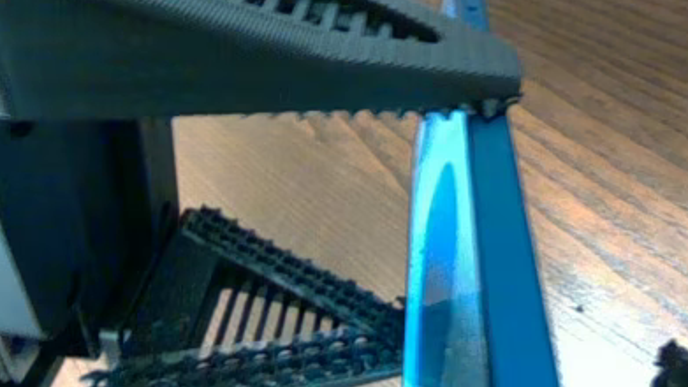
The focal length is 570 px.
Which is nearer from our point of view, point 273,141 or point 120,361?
point 120,361

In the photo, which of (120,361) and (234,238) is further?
(234,238)

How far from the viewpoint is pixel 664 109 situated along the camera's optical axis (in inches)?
8.48

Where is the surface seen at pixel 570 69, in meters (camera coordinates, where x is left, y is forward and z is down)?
(-0.099, 0.242, -0.054)

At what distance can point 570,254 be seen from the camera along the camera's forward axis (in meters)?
0.23

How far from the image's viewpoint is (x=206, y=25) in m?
0.07

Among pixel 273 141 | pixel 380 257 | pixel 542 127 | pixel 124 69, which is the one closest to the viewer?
pixel 124 69

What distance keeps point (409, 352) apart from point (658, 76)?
164 mm

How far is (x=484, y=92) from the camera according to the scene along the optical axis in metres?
0.09

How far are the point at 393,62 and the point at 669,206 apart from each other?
17.8 cm

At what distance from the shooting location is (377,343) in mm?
145

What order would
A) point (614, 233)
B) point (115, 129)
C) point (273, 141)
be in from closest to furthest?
1. point (115, 129)
2. point (614, 233)
3. point (273, 141)

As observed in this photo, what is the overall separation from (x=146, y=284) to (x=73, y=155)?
0.05 meters

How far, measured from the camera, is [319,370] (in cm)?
13.7

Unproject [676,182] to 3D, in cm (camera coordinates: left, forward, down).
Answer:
(-12.9, 21.0, -0.5)

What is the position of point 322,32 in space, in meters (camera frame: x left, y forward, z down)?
(0.003, 0.079, -0.022)

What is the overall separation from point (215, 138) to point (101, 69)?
1.098 feet

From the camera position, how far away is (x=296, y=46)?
76mm

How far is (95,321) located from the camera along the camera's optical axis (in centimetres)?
13.9

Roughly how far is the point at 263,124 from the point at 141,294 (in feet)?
0.75

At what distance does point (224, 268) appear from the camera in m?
0.16

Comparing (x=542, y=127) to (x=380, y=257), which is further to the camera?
(x=380, y=257)
